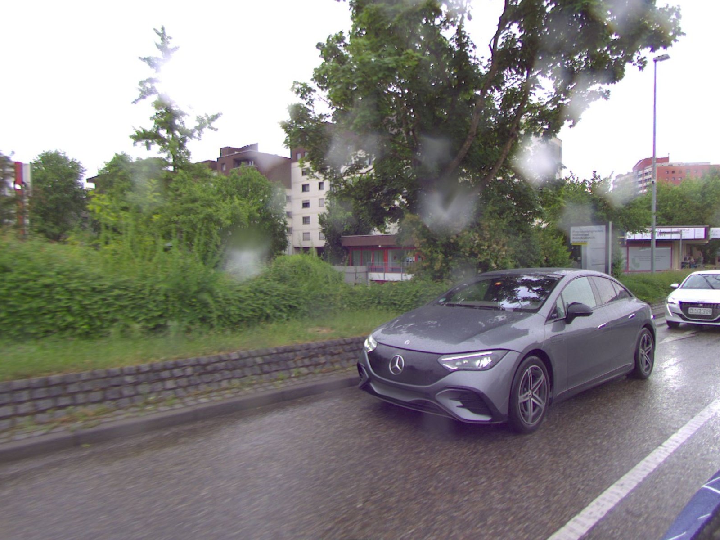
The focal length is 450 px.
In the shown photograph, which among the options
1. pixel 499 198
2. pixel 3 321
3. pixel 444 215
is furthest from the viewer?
pixel 499 198

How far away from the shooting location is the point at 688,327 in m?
11.1

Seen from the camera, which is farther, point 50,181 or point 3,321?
point 50,181

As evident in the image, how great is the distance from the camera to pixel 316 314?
28.3 feet

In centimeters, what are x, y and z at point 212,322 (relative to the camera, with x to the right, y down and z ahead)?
(-229, 79, 695)

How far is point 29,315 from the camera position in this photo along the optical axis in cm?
570

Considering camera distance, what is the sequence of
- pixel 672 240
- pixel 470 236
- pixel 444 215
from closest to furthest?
pixel 470 236, pixel 444 215, pixel 672 240

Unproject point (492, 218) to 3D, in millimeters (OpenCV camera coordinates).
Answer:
(3464, -1308, 11633)

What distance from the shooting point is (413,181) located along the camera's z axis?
483 inches

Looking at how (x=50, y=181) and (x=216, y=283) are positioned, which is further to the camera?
(x=50, y=181)

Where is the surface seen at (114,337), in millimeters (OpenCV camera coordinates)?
(-3053, 808, 5565)

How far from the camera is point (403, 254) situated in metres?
10.9

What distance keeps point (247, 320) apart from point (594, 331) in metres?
5.33

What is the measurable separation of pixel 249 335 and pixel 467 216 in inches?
253

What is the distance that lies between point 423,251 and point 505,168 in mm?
4081

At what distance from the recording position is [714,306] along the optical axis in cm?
1047

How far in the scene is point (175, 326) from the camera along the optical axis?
5.88 meters

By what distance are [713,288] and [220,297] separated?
1153cm

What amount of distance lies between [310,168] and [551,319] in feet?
33.6

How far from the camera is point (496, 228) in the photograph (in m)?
11.3

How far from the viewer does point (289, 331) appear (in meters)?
6.57

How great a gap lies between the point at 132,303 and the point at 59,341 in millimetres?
1346

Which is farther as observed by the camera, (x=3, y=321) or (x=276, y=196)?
(x=276, y=196)
